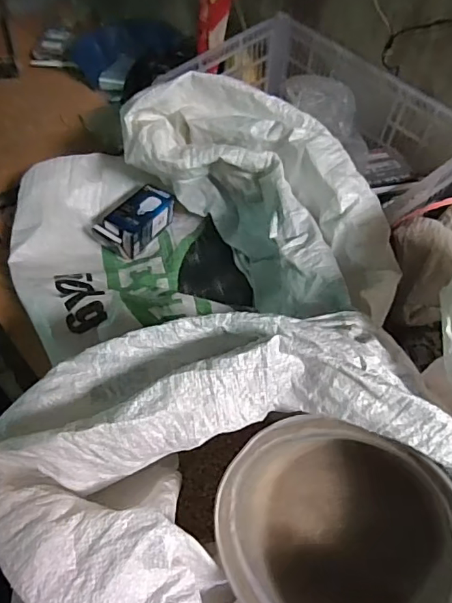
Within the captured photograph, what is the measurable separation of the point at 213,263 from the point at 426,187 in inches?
11.85

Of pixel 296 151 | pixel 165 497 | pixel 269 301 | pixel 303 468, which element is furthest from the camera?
pixel 269 301

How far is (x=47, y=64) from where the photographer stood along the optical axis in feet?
4.002

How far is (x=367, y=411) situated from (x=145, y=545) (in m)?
0.183

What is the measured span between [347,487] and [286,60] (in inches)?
30.09

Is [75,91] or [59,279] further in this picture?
[75,91]

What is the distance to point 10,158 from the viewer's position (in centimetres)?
100.5

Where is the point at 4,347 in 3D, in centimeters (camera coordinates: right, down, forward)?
(-33.9, 7.1, 73.1)

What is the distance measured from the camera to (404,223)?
69.5 centimetres

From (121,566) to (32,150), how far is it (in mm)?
909

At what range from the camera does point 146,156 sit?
2.139ft

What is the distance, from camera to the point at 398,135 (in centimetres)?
82.2

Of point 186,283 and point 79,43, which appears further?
point 79,43

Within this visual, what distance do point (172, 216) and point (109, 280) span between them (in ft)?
0.520

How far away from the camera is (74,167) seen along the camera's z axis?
0.781 m

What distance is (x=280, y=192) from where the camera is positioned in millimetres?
602

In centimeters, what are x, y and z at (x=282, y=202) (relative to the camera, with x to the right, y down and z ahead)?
(6.4, -11.4, 59.8)

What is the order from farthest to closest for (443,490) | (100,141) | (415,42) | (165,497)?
(100,141)
(415,42)
(165,497)
(443,490)

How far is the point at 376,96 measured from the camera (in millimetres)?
817

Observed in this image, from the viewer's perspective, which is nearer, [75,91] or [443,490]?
[443,490]

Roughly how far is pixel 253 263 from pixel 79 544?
0.445 meters

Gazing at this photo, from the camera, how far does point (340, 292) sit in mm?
539

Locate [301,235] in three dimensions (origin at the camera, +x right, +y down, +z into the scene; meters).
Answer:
(0.085, -0.074, 0.583)
